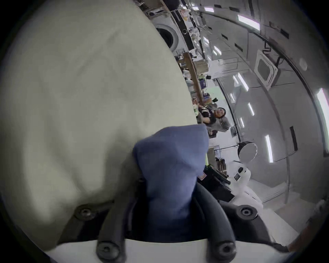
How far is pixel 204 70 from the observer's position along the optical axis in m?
1.239
